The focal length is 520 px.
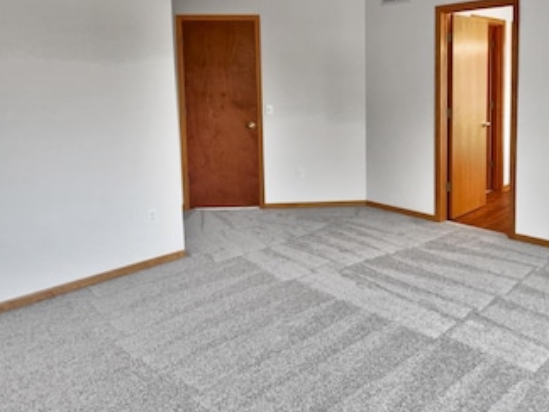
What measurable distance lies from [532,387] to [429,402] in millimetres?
512

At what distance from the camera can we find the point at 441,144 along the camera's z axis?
516 centimetres

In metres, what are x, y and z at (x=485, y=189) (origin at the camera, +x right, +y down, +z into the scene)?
(2.55, -0.21, 5.93)

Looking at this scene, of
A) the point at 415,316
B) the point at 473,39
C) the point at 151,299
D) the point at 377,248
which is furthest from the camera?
the point at 473,39

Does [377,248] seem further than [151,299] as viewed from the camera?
Yes

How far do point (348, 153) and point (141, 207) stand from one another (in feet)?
8.69

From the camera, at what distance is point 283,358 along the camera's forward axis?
8.93ft

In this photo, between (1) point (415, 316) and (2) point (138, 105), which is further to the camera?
(2) point (138, 105)

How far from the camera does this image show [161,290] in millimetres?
3899

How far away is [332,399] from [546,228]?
297 centimetres

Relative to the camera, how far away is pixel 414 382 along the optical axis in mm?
2381

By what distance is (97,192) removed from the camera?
418cm

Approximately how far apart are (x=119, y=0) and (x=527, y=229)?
386 cm

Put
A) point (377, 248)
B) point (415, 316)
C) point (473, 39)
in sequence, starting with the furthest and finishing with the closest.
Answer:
point (473, 39) → point (377, 248) → point (415, 316)

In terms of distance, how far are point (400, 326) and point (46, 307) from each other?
2369 mm

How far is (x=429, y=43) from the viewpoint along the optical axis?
509 centimetres

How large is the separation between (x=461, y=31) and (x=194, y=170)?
3440mm

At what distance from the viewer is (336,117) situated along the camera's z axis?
239 inches

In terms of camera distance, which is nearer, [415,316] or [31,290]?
[415,316]

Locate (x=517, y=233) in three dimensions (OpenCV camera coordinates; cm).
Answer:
(225, 25, 450)

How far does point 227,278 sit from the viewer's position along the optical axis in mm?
4016

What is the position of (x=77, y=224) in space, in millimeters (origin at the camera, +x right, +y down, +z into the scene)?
(-1400, 136, 4091)

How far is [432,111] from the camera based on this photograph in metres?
5.16
